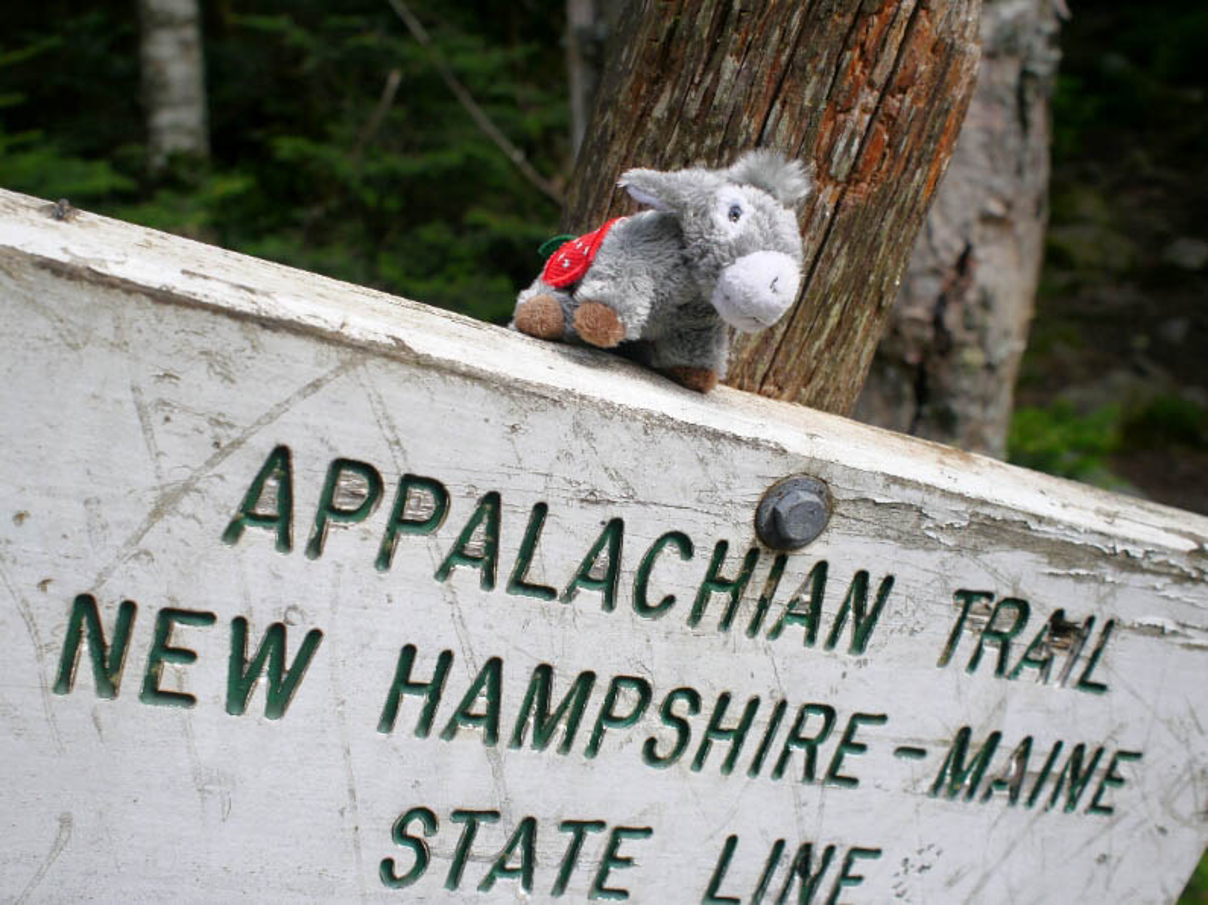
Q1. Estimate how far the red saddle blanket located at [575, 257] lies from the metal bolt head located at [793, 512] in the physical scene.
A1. 115 millimetres.

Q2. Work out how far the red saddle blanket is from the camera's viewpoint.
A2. 528 millimetres.

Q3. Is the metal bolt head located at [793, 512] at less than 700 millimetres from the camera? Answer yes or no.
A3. Yes.

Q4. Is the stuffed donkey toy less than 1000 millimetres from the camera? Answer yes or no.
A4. Yes.

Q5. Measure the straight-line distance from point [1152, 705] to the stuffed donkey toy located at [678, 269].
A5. 255 millimetres.

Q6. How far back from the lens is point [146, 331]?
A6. 449 millimetres.

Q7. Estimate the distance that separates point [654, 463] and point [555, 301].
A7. 67 millimetres.

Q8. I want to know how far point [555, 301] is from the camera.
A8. 520 millimetres.

